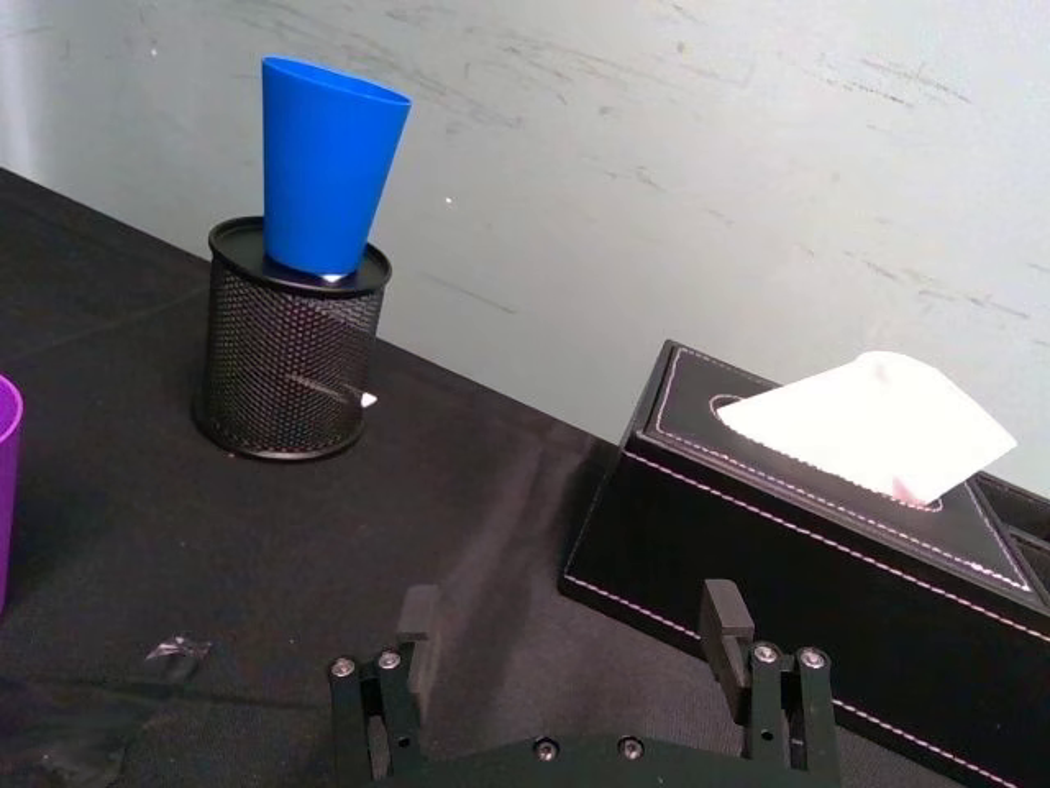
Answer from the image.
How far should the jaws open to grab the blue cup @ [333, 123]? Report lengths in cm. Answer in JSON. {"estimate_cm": 5.0}
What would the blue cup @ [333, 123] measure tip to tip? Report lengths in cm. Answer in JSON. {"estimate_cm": 9.0}
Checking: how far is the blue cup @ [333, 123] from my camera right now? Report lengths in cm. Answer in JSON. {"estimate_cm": 25.8}
